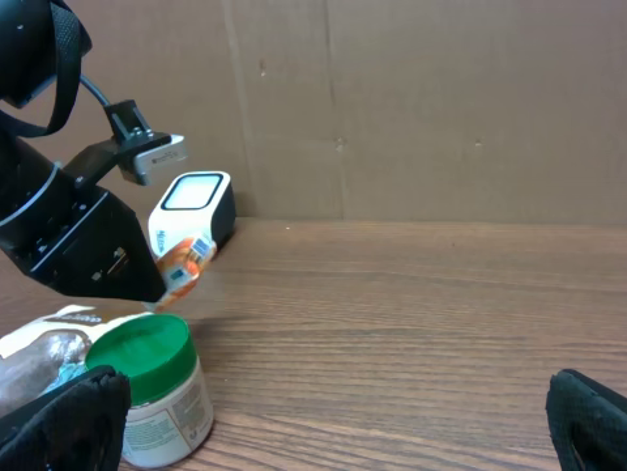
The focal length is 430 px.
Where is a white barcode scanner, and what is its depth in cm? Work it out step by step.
Pixel: (195, 209)
Edge pixels: (149, 218), (234, 204)
Size in the image = √((234 - 149)² + (218 - 204)²) = 86 px
Actual size ≈ 11.4 cm
Depth = focal length × actual size / size in the image = 430 × 11.4 / 86 = 57.0 cm
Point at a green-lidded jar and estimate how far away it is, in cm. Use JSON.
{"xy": [148, 348], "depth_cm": 27.4}
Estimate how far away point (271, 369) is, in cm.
37.0
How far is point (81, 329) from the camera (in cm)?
39.0
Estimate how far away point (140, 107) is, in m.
0.670
